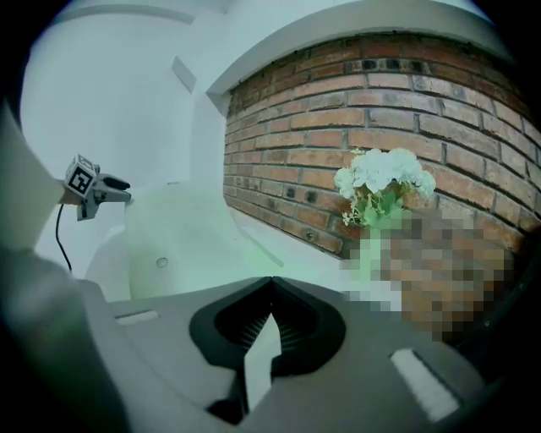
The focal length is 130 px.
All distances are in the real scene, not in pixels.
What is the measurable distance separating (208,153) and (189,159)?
4.37 inches

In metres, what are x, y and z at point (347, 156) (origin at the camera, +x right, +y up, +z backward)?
(0.192, 0.149, -0.282)

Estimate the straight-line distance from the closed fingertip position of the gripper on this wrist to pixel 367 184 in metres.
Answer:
0.169

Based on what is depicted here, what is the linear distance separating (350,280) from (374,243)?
0.102m

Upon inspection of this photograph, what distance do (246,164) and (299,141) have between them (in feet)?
0.941

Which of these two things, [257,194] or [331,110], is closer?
[331,110]

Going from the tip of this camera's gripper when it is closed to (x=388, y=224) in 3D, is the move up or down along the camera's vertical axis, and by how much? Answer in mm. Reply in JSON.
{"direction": "up", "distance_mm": 36}

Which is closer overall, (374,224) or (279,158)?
(374,224)

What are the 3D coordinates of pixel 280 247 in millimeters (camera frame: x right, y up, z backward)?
(25, -97, -376)

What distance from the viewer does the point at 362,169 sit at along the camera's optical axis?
0.160 metres

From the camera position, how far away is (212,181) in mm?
716

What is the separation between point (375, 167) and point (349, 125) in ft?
0.668

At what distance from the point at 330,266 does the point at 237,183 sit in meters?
0.562

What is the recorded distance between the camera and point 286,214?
0.449 m

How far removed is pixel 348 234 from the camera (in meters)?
0.311

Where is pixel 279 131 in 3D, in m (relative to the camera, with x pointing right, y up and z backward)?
(0.027, 0.301, -0.410)

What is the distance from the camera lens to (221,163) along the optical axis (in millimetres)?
716

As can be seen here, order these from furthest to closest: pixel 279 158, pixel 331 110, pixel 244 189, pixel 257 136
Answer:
pixel 244 189
pixel 257 136
pixel 279 158
pixel 331 110

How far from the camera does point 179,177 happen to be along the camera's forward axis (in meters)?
0.620

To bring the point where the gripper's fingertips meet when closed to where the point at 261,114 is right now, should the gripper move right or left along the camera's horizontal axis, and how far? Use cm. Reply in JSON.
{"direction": "left", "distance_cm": 3.6}

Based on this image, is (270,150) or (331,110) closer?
(331,110)

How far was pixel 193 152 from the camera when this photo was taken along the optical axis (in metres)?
0.599

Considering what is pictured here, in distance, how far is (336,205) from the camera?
324mm

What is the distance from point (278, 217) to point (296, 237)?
0.100m

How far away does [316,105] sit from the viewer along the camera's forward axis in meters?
0.300

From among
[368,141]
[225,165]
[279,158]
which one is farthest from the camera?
[225,165]

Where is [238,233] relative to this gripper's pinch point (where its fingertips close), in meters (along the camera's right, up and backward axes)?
(-0.108, -0.011, -0.324)
